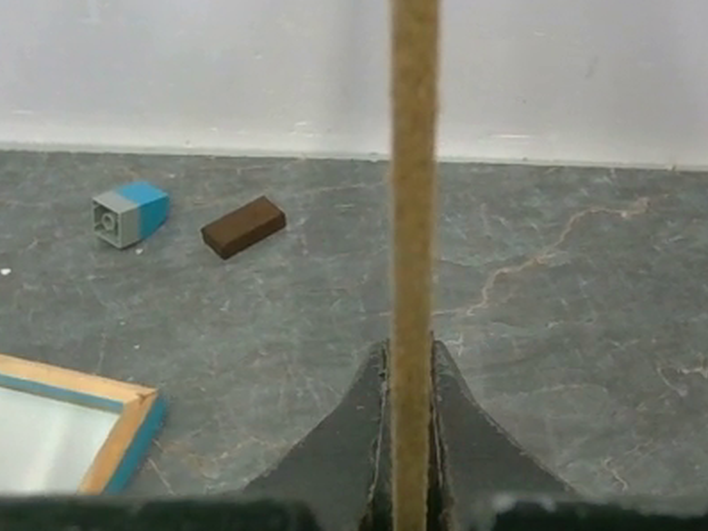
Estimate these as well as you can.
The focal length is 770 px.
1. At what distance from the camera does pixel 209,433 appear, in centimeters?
Its depth is about 49.1 cm.
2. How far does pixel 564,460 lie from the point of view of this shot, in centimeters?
It's about 46.7 cm away.
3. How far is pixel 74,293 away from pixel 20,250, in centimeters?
I get 7.1 cm.
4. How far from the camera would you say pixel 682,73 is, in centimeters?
63.0 cm or so.
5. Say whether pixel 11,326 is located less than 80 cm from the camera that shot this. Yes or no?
yes
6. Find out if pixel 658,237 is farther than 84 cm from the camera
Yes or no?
no
